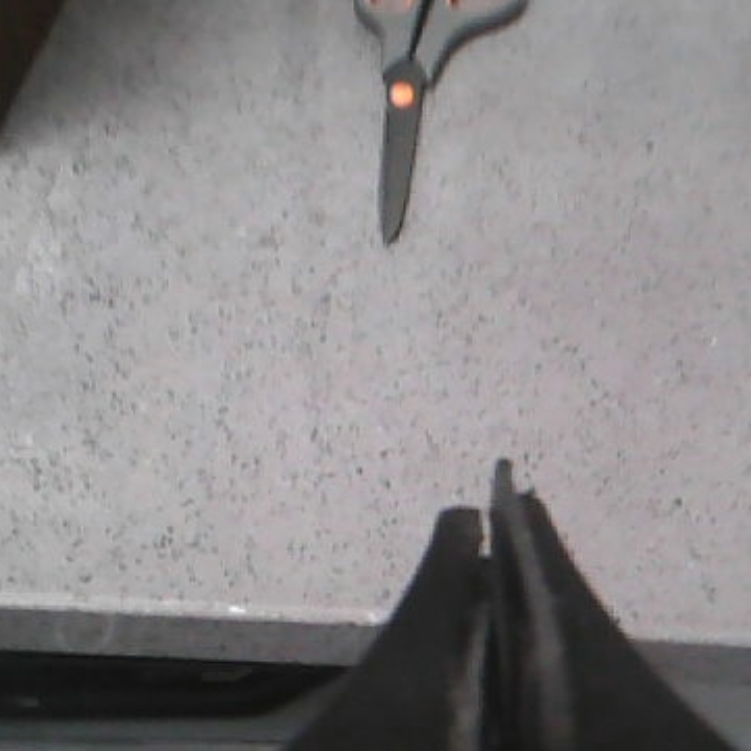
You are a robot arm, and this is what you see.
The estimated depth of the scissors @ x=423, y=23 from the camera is 46.8 centimeters.
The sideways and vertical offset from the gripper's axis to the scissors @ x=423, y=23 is 3.1 centimeters left and 2.6 centimeters up.
